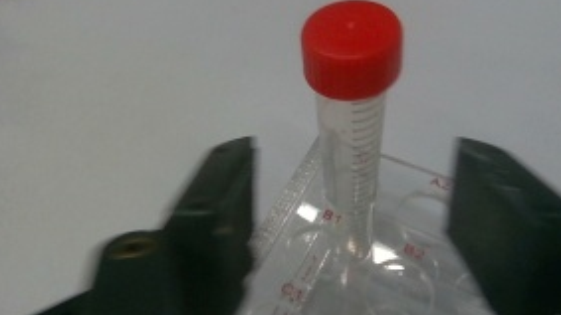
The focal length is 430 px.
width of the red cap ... 2.0 centimeters
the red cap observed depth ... 8.6 centimeters
